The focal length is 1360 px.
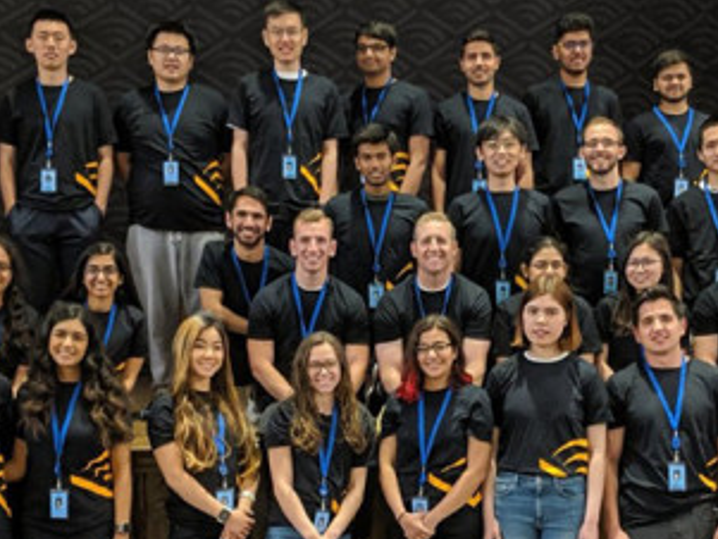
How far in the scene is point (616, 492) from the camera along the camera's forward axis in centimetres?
445

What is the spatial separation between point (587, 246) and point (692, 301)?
47cm

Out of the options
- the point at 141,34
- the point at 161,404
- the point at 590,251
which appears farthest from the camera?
the point at 141,34

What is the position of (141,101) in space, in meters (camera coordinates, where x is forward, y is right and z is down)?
(5.79, -0.92, -0.71)

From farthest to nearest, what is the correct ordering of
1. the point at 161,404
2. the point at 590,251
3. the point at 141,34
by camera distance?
the point at 141,34
the point at 590,251
the point at 161,404

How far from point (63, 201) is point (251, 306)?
3.60ft

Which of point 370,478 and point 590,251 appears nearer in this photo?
point 370,478

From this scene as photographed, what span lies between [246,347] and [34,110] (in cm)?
134

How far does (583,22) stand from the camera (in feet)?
19.6

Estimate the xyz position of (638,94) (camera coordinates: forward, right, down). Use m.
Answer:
(8.42, 1.72, -1.08)

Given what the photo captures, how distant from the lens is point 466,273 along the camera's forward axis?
540 cm

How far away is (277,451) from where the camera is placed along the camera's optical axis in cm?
433

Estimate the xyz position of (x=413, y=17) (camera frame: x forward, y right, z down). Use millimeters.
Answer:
(8151, 326, -1496)

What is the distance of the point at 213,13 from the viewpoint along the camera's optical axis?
7960mm

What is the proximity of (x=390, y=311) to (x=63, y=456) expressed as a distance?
4.23 feet

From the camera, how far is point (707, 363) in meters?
4.51

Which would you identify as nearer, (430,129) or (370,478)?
(370,478)

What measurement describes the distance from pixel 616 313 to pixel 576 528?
1003mm

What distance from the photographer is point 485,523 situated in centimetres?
440

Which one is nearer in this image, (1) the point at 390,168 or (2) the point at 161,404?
(2) the point at 161,404

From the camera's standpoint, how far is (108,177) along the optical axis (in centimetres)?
569

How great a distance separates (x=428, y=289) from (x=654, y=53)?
410 centimetres

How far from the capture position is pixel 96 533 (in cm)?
428
